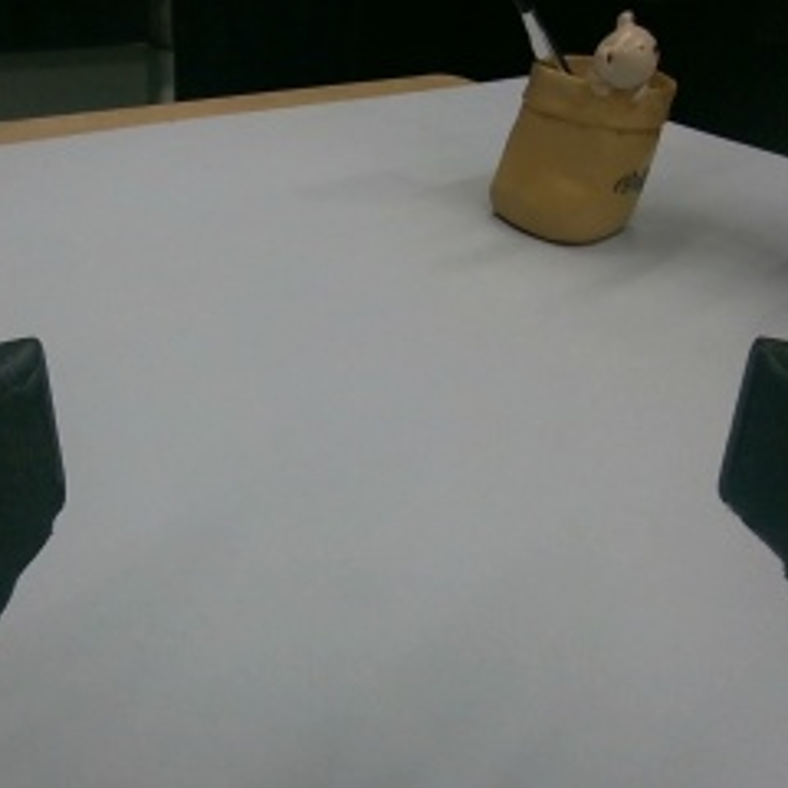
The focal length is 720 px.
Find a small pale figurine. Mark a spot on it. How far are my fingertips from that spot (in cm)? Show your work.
Where the fingertips would meet: pixel (405, 407), depth: about 11.2 cm
Small pale figurine: pixel (628, 54), depth: about 31.7 cm
Ahead = object depth - fingertip depth = 31.7 - 11.2 = 20.5 cm
Right of the fingertips: about 11.9 cm
Down from the fingertips: about -15.5 cm
Straight-line distance = sqrt(ahead^2 + right^2 + down^2) = sqrt(20.5^2 + 11.9^2 + (-15.5)^2) = 28.3 cm
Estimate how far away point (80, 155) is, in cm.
39.1
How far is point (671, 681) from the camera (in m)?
0.170
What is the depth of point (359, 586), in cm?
18.3
